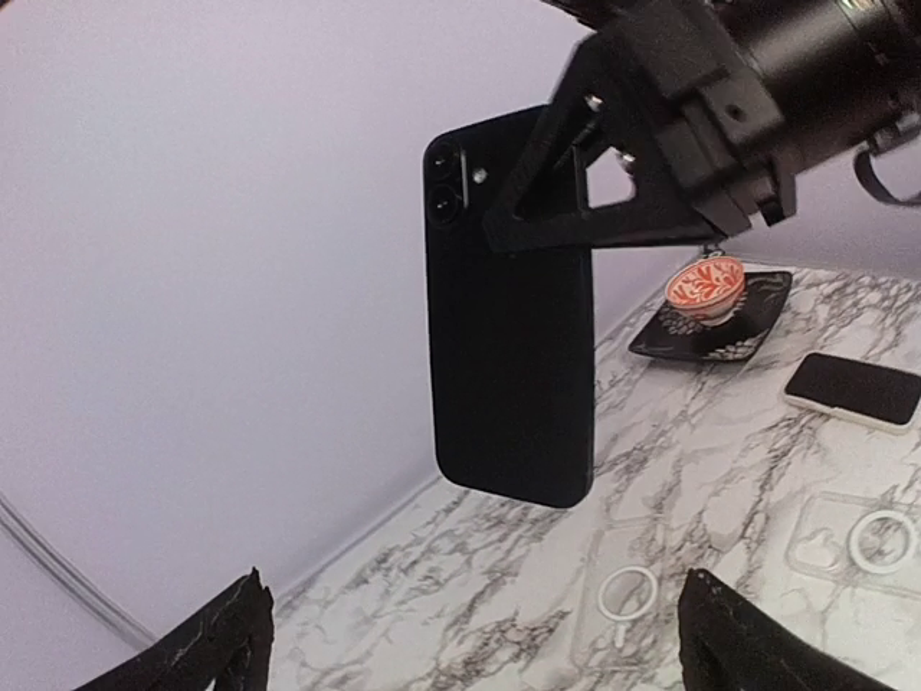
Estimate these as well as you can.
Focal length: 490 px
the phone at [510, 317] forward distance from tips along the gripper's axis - 4.0 in
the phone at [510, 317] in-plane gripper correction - 0.5 in right, 1.1 in up
